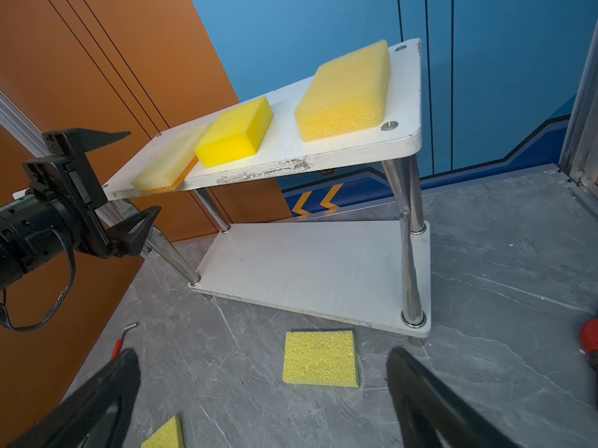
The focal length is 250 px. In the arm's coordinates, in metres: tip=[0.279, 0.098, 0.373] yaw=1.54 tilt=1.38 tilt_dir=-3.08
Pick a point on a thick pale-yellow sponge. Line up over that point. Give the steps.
Thick pale-yellow sponge: pixel (167, 170)
Spot straight below the gripper: below the image
Offset right in the image ≈ -0.141 m
Offset up in the image ≈ 0.248 m
Image right, in the arm's axes = (cos(yaw), sin(yaw)) = (cos(1.54), sin(1.54)) = (0.031, 1.000)
Image up, in the arm's axes = (-sin(yaw), cos(yaw)) = (-1.000, 0.031)
Move = offset right * image right + offset up * image up = -0.141 * (0.031, 1.000) + 0.248 * (-1.000, 0.031) = (-0.252, -0.133) m
Target = tip + move = (0.279, 0.098) + (-0.252, -0.133) = (0.027, -0.035) m
Distance to move = sqrt((-0.252)^2 + (-0.133)^2) = 0.285 m
Lined up before moving (within 0.02 m)? 0.285 >= 0.02, so no
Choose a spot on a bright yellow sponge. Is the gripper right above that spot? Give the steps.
Bright yellow sponge: pixel (231, 140)
Spot straight below the gripper: below the image
Offset right in the image ≈ -0.034 m
Offset up in the image ≈ 0.210 m
Image right, in the arm's axes = (cos(yaw), sin(yaw)) = (cos(1.54), sin(1.54)) = (0.031, 1.000)
Image up, in the arm's axes = (-sin(yaw), cos(yaw)) = (-1.000, 0.031)
Move = offset right * image right + offset up * image up = -0.034 * (0.031, 1.000) + 0.210 * (-1.000, 0.031) = (-0.211, -0.027) m
Target = tip + move = (0.279, 0.098) + (-0.211, -0.027) = (0.068, 0.071) m
Distance to move = sqrt((-0.211)^2 + (-0.027)^2) = 0.213 m
Lined up (within 0.02 m)? 0.213 >= 0.02, so no
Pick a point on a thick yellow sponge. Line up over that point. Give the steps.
Thick yellow sponge: pixel (319, 361)
Spot straight below the gripper: below the image
Offset right in the image ≈ -0.065 m
Offset up in the image ≈ 0.151 m
Image right, in the arm's axes = (cos(yaw), sin(yaw)) = (cos(1.54), sin(1.54)) = (0.031, 1.000)
Image up, in the arm's axes = (-sin(yaw), cos(yaw)) = (-1.000, 0.031)
Move = offset right * image right + offset up * image up = -0.065 * (0.031, 1.000) + 0.151 * (-1.000, 0.031) = (-0.153, -0.060) m
Target = tip + move = (0.279, 0.098) + (-0.153, -0.060) = (0.126, 0.038) m
Distance to move = sqrt((-0.153)^2 + (-0.060)^2) = 0.164 m
Lined up before moving (within 0.02 m)? 0.164 >= 0.02, so no
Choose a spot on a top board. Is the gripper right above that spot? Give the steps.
Top board: pixel (286, 156)
Spot straight below the gripper: below the image
Offset right in the image ≈ 0.016 m
Offset up in the image ≈ 0.174 m
Image right, in the arm's axes = (cos(yaw), sin(yaw)) = (cos(1.54), sin(1.54)) = (0.031, 1.000)
Image up, in the arm's axes = (-sin(yaw), cos(yaw)) = (-1.000, 0.031)
Move = offset right * image right + offset up * image up = 0.016 * (0.031, 1.000) + 0.174 * (-1.000, 0.031) = (-0.174, 0.021) m
Target = tip + move = (0.279, 0.098) + (-0.174, 0.021) = (0.105, 0.119) m
Distance to move = sqrt((-0.174)^2 + 0.021^2) = 0.175 m
Lined up (within 0.02 m)? 0.175 >= 0.02, so no
